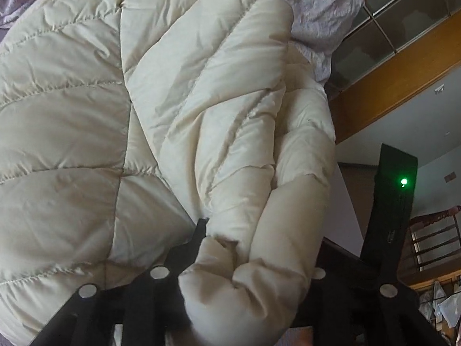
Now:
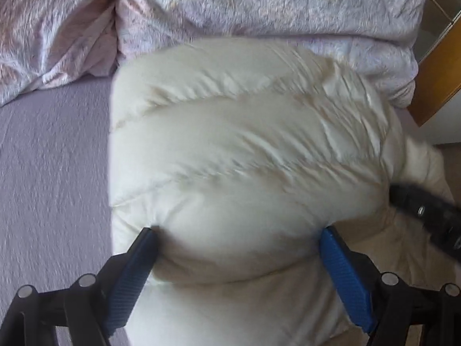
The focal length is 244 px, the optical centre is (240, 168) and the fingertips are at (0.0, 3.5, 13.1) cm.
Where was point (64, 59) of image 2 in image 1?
[24, 6]
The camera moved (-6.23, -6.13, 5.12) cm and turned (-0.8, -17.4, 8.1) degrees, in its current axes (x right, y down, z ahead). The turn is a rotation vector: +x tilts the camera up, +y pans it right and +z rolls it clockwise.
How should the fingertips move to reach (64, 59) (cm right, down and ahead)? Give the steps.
In image 1: (24, 6)
Lens distortion: too large to triangulate
Depth ≈ 19.9 cm
Right of the camera ≈ -19.7 cm
Down from the camera ≈ -12.2 cm
Offset = (right, down, depth) - fingertips = (-19.7, -12.2, 19.9) - (0.0, 3.5, 13.1) = (-19.7, -15.7, 6.8) cm
Would closing now pinch that exact spot? no
